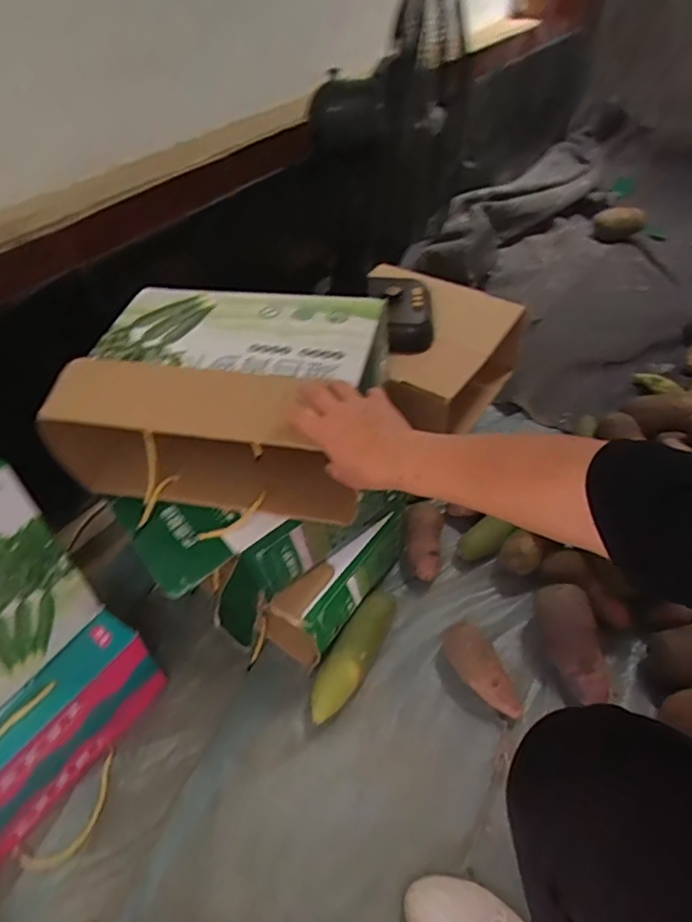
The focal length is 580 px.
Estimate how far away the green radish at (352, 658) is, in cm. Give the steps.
Opposite edges: (390, 593), (312, 723)
Physical size ≈ 21.4 cm
Apparent size = √((390 − 312)² + (723 − 593)²) = 152 px
Depth = focal length × physical size / apparent size = 580 × 21.4 / 152 = 81.7 cm
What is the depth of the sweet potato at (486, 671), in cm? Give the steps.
Opposite edges: (452, 625), (519, 719)
Physical size ≈ 15.9 cm
Apparent size = √((519 − 452)² + (719 − 625)²) = 115 px
Depth = focal length × physical size / apparent size = 580 × 15.9 / 115 = 80.2 cm
